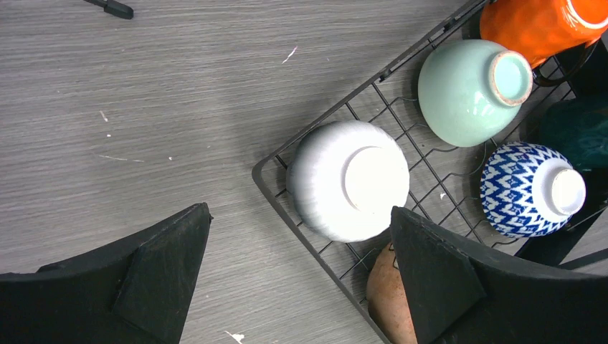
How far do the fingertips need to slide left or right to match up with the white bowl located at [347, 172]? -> From here, 1.5 in right.
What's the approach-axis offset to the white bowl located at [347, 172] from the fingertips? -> Looks like 2.9 in.
